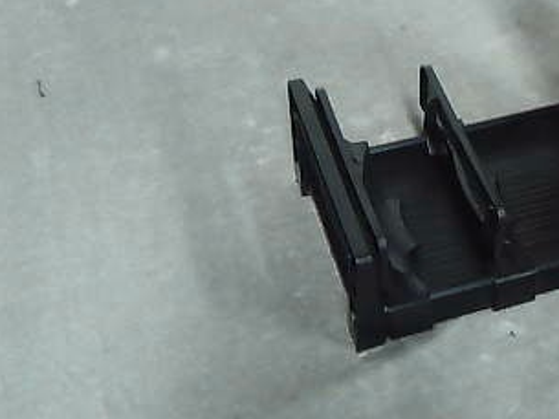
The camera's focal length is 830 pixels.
Give an estimate of the distance between point (371, 222) and the rack at (521, 200).
Answer: The distance from point (371, 222) to the rack at (521, 200) is 12.8 cm.
please estimate depth for point (301, 288)
Answer: From the lens, point (301, 288) is about 44.1 cm away.
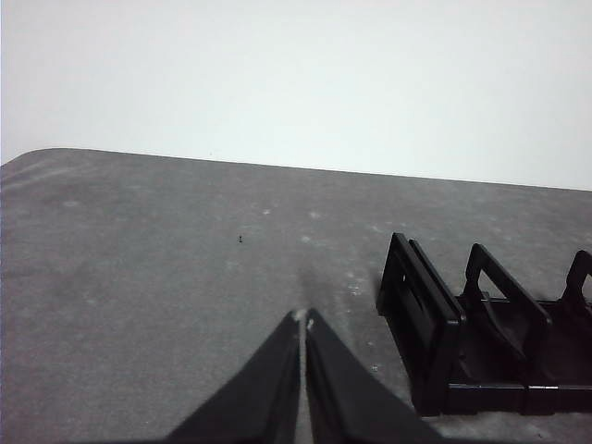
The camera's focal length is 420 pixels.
Give an estimate of the distance between the black slotted plastic dish rack at (462, 334) and point (39, 86).
Answer: The distance from the black slotted plastic dish rack at (462, 334) to point (39, 86) is 70.7 cm.
please estimate depth for point (289, 122)
Answer: From the lens, point (289, 122) is about 69.5 cm away.
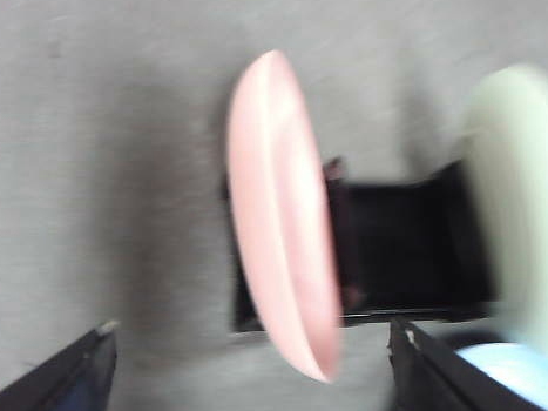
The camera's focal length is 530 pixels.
Give an estimate of the distance between point (474, 230) and point (160, 314).
Answer: The distance from point (474, 230) to point (160, 314) is 23.4 cm.
please estimate depth for point (421, 106)
Answer: From the lens, point (421, 106) is about 50.7 cm away.
